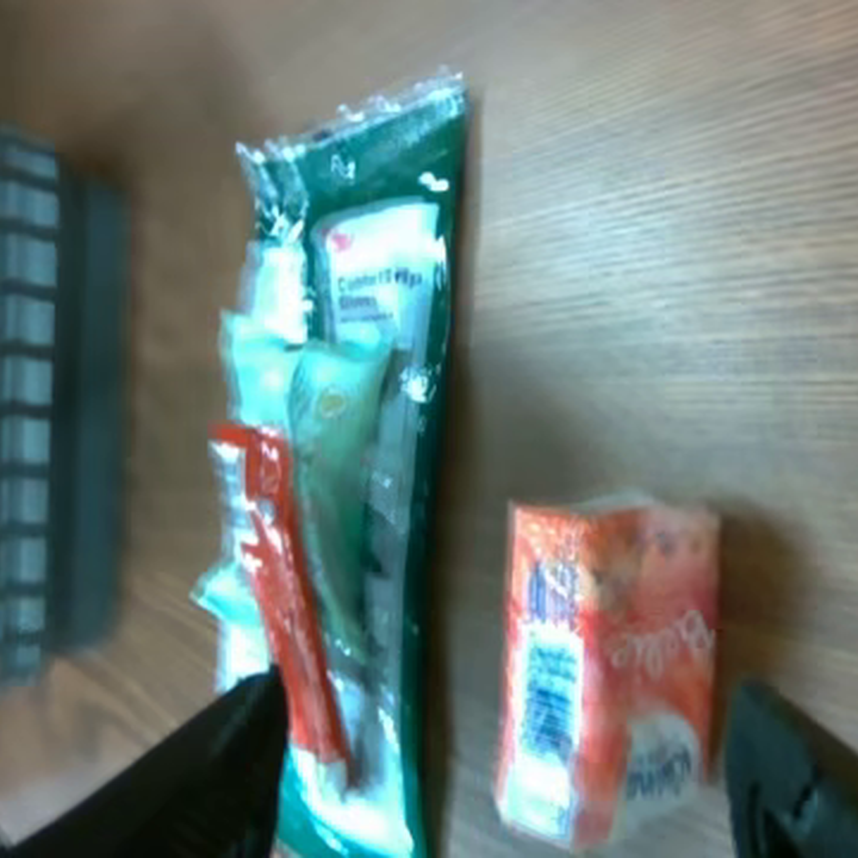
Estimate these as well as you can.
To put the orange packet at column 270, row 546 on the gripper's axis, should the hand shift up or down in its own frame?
down
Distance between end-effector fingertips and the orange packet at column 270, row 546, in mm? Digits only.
179
